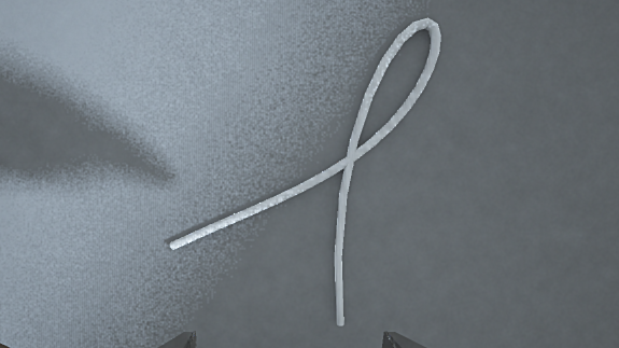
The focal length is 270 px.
Still short of the surface at (186, 14) after the jaws advance 0.2 m straight ahead? no
How far should the end effector advance along its axis to be level with the surface at (369, 16)? (in metres) A rough figure will do. Leave out the unit. 0.11
Left/right offset of the surface at (369, 16) with respect to the end effector? (in metres) A rough figure will do. right: 0.06
Sideways, where's the surface at (186, 14) compared to the fingertips? (in metres) A rough figure will do. left: 0.06
gripper cam: up or down to line up with the surface at (369, 16)? up
